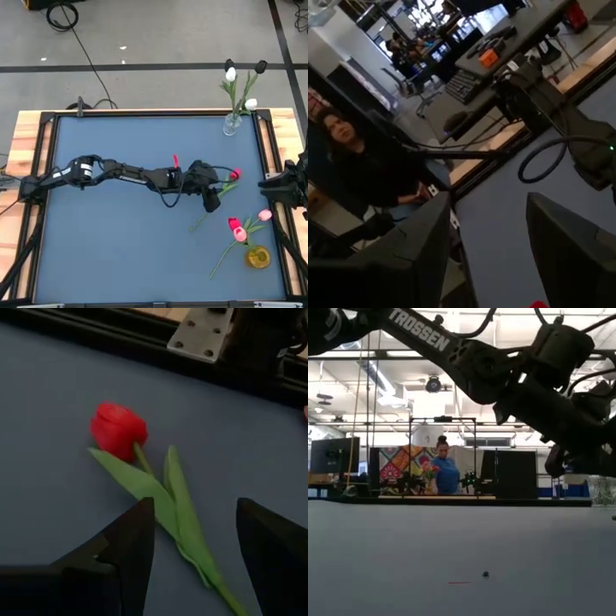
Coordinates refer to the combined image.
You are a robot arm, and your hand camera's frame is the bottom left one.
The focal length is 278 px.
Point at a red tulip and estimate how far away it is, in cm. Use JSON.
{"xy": [119, 429], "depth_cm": 17.9}
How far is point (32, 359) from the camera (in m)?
0.257
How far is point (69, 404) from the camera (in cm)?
22.5
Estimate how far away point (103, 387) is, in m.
0.246
